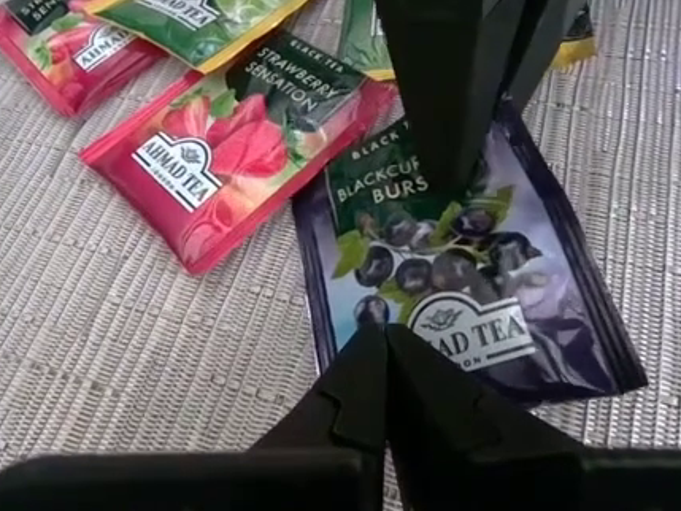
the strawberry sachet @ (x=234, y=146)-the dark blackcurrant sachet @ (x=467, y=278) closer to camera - the dark blackcurrant sachet
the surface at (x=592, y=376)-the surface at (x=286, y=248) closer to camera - the surface at (x=592, y=376)
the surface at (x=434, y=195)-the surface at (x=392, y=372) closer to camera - the surface at (x=392, y=372)
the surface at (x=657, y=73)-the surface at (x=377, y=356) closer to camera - the surface at (x=377, y=356)
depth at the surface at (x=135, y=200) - 15 centimeters
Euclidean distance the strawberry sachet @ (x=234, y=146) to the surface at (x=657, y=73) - 12 centimeters
